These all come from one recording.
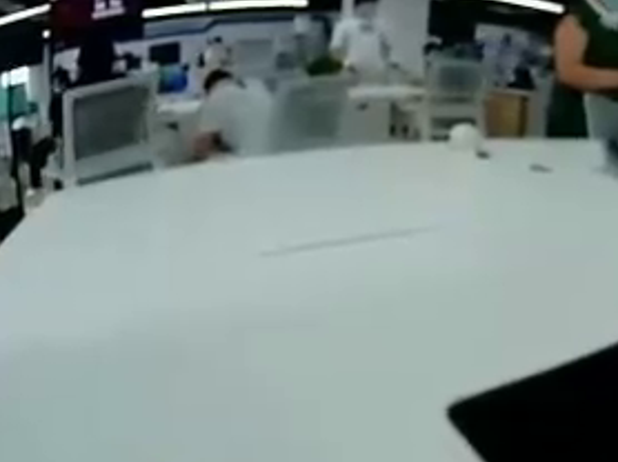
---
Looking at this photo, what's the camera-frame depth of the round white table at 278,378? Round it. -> 34 cm
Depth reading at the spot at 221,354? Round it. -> 38 cm
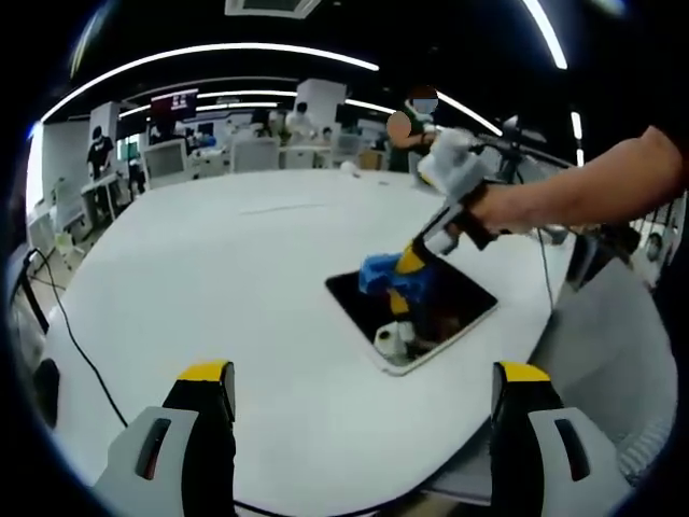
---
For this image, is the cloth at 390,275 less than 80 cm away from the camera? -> Yes
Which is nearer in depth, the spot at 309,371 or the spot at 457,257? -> The spot at 309,371
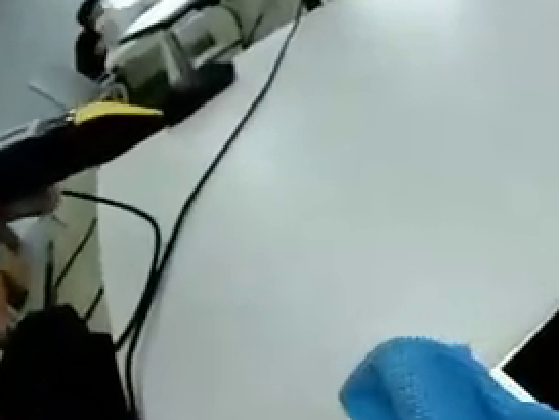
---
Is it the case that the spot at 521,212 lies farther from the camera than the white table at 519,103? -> No
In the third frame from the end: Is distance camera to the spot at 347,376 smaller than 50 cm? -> Yes
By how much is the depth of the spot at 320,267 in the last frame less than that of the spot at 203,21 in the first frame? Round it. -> 520 cm
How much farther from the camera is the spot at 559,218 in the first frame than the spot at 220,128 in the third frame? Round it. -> 23 cm
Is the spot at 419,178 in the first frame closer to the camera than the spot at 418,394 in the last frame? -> No
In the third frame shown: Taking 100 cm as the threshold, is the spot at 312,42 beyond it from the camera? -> No
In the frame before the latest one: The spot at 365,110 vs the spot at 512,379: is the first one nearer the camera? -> No
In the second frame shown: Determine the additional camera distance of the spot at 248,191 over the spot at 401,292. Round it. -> 39 cm
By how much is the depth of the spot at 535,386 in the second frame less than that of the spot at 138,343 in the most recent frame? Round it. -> 19 cm
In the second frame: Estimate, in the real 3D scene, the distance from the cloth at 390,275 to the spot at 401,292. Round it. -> 3 cm
